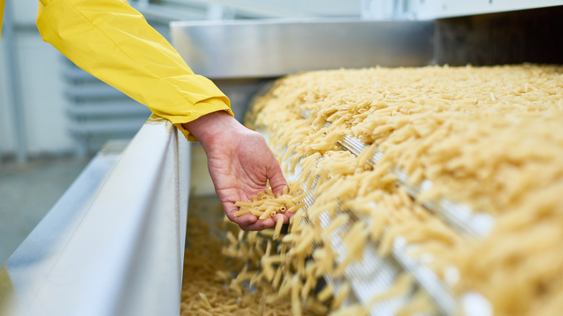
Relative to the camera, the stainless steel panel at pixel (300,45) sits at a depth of 1.39 meters.
